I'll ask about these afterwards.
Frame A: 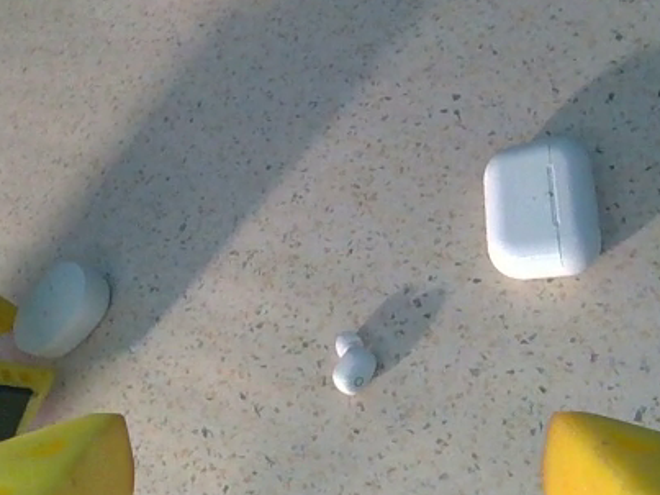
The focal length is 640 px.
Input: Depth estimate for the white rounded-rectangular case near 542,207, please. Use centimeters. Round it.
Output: 26 cm
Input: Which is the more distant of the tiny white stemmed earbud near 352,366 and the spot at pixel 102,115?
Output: The spot at pixel 102,115
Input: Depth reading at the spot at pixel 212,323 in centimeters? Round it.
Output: 34 cm
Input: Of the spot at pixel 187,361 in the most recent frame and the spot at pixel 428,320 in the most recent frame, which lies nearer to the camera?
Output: The spot at pixel 428,320 in the most recent frame
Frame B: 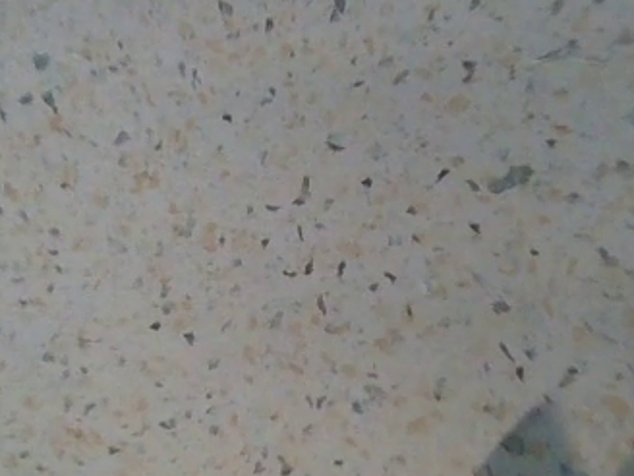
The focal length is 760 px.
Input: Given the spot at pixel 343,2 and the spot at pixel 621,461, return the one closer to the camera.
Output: The spot at pixel 621,461
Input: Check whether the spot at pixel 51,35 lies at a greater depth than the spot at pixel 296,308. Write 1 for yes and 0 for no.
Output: 1
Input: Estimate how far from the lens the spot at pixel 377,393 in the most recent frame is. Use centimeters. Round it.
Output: 13 cm
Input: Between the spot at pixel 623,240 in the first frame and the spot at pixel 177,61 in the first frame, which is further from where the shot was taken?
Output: The spot at pixel 177,61 in the first frame
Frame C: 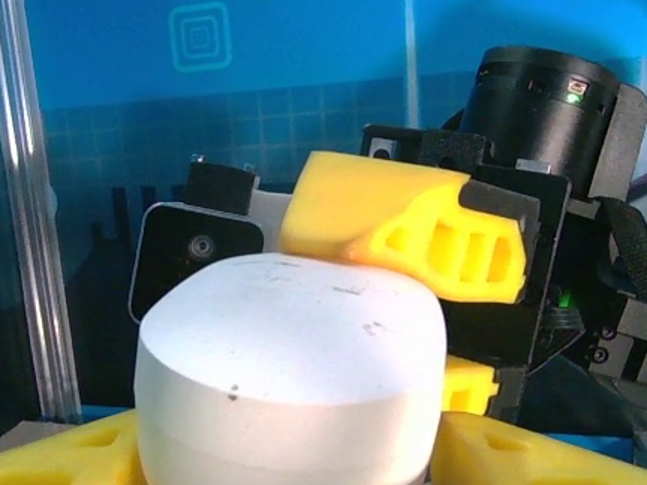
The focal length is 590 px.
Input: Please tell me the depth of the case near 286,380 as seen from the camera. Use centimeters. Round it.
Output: 6 cm
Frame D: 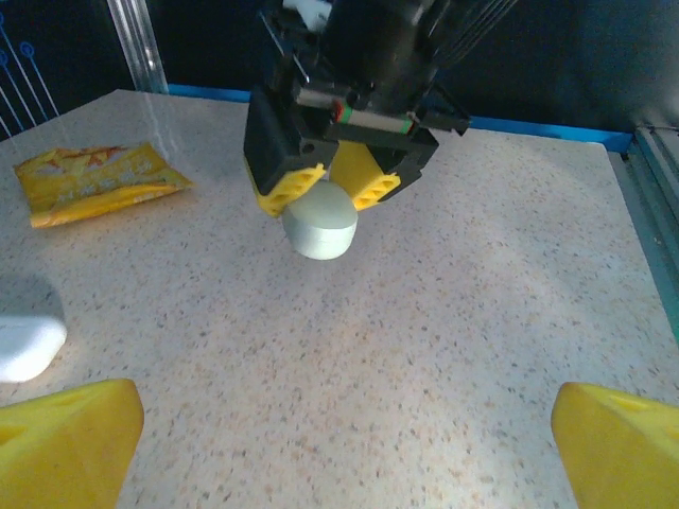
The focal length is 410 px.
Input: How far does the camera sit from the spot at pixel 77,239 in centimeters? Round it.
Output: 35 cm
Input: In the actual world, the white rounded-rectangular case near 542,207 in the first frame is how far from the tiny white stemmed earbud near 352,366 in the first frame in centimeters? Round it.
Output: 10 cm
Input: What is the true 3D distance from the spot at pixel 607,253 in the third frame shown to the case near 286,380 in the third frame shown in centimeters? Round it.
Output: 21 cm
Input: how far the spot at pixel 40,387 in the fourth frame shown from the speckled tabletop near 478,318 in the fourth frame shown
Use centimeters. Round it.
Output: 27 cm
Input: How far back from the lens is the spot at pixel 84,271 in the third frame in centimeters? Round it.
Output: 77 cm
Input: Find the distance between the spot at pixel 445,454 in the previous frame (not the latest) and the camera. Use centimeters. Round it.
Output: 8 cm
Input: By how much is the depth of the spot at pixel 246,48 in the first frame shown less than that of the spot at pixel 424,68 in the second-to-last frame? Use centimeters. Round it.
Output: 23 cm
